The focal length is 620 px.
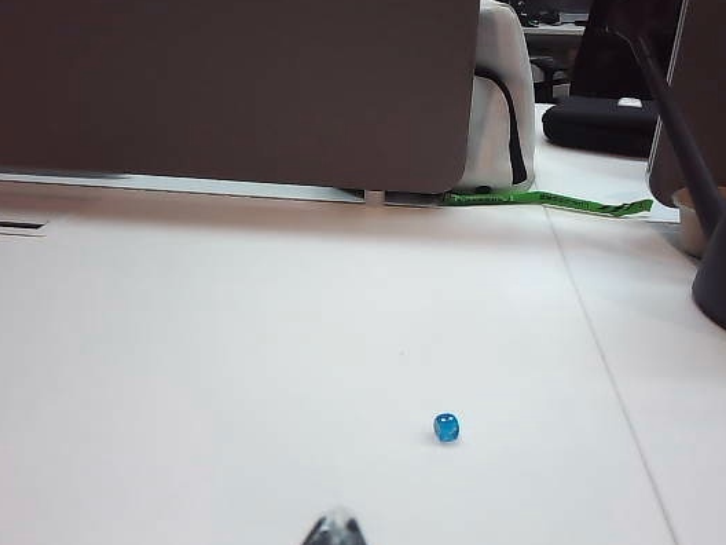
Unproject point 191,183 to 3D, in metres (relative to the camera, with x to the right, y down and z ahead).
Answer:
(-0.206, -0.107, 0.768)

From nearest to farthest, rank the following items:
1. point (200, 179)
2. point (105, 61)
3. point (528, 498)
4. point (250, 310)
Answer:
point (528, 498), point (250, 310), point (105, 61), point (200, 179)

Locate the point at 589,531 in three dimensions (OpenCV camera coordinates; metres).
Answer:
(0.110, 0.126, 0.299)

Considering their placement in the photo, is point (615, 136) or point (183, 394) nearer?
point (183, 394)

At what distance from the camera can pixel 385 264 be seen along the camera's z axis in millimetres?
573

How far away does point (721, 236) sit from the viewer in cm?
49.1

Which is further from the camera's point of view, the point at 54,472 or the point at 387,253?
the point at 387,253

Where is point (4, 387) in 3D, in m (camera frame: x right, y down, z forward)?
(-0.221, 0.071, 0.401)

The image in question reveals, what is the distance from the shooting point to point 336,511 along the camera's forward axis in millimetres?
309

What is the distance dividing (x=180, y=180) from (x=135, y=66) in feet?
0.483

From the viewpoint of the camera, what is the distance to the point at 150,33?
2.143ft

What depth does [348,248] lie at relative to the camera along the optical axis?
60.5 cm

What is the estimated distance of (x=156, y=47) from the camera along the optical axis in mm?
659

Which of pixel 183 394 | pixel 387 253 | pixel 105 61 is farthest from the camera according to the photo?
pixel 105 61

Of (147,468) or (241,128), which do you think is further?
(241,128)

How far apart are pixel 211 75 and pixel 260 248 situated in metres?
0.202

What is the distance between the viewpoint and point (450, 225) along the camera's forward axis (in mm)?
666

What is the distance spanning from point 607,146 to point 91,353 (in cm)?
78.9

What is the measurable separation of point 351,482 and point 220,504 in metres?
0.066

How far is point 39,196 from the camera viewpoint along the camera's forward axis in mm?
718

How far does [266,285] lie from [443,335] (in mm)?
162

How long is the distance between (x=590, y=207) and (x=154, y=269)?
0.473 meters

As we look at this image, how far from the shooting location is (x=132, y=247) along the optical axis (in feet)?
1.968
